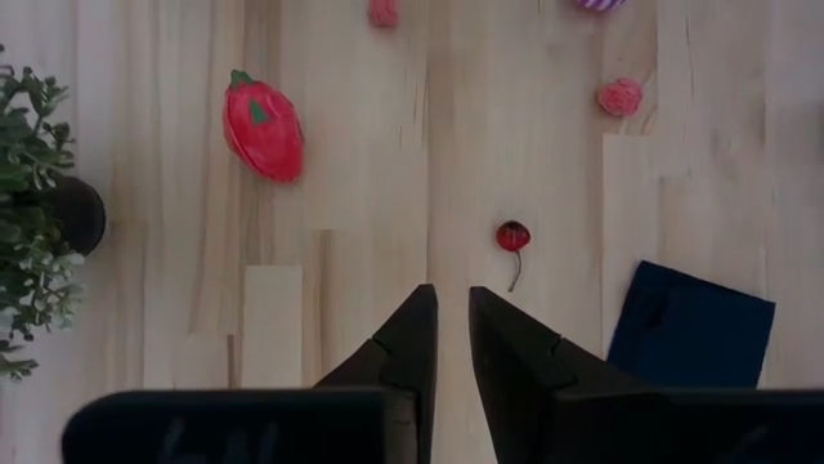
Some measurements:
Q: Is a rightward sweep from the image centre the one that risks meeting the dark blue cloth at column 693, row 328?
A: yes
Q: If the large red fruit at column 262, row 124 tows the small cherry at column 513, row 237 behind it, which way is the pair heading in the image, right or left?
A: left
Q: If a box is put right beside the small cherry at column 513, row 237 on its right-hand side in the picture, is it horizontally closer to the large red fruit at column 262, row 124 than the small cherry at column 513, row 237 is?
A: no
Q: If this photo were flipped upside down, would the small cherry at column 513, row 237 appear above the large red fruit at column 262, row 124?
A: yes
